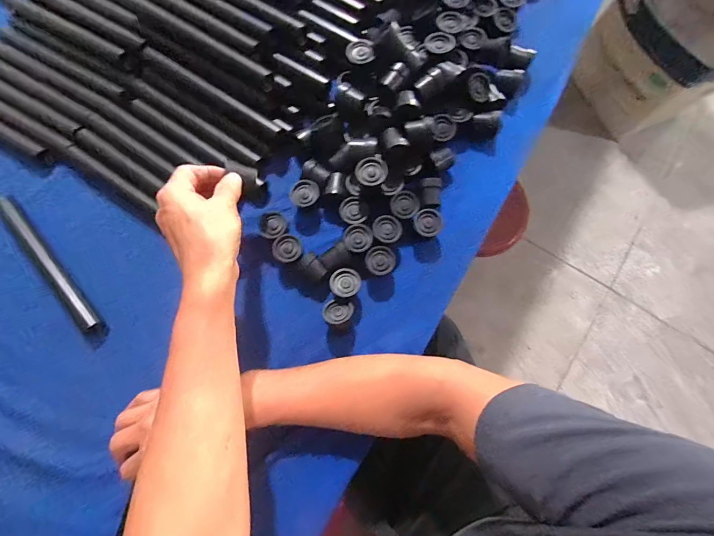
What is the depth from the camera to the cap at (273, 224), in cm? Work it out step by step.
Opposite edges: (259, 225), (287, 225)
Physical size across the view ≈ 3.6 cm
Size in the image = 287 − 259 = 28 px
Focal length ≈ 330 px
Distance from the camera = focal length × physical size ÷ size in the image = 330 × 3.6 ÷ 28 = 42.4 cm
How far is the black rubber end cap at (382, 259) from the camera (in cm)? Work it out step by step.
Opposite edges: (364, 260), (397, 260)
Physical size across the view ≈ 4.1 cm
Size in the image = 397 − 364 = 33 px
Distance from the camera = focal length × physical size ÷ size in the image = 330 × 4.1 ÷ 33 = 41.0 cm
